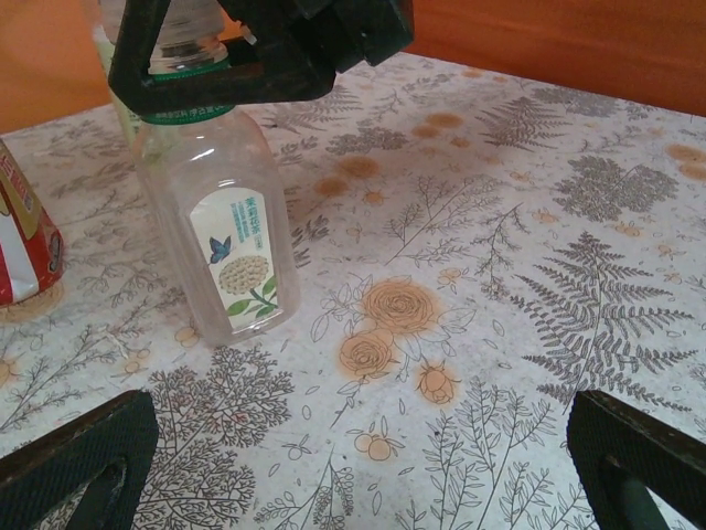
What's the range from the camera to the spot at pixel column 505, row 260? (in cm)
~28.8 cm

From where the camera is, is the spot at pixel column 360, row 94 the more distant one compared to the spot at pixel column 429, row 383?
Yes

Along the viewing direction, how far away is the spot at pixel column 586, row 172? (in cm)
~38.3 cm

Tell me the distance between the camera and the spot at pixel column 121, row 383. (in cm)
~21.0 cm

